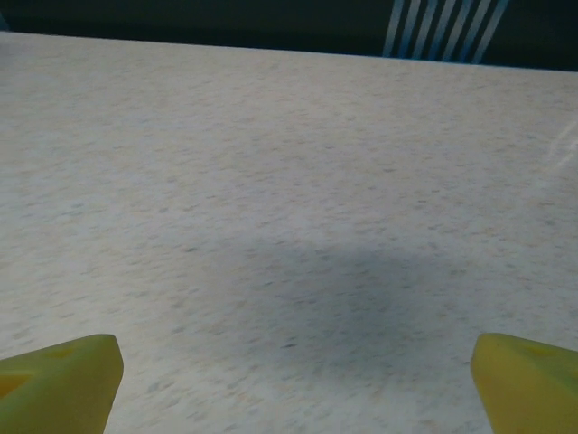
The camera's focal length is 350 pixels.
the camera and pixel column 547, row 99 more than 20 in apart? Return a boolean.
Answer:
False
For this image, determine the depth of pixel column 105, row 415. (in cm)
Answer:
Estimated at 8.9 cm.
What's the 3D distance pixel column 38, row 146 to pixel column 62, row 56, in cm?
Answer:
15.4 cm
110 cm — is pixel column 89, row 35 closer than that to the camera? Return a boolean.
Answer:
True
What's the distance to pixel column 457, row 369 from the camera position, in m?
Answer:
Roughly 0.221 m.
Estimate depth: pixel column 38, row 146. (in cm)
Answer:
Looks like 32.9 cm.
